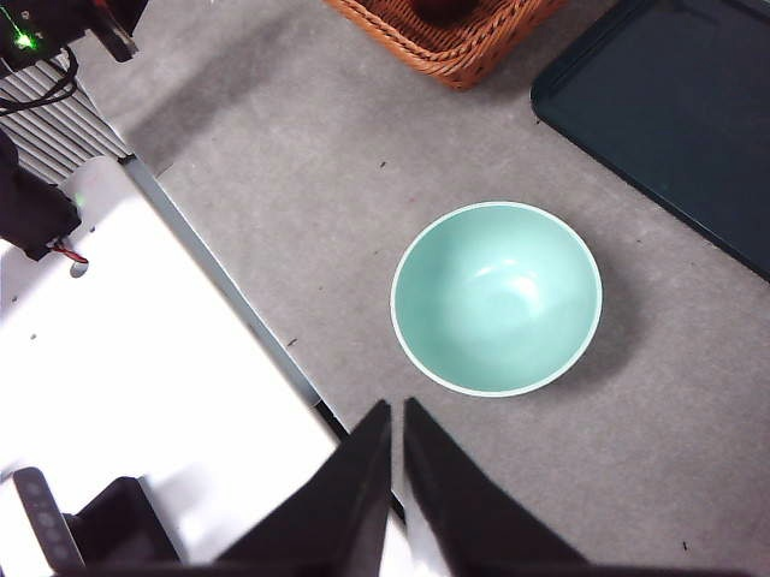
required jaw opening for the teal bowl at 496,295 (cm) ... 11.7
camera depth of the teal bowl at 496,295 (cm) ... 36.8
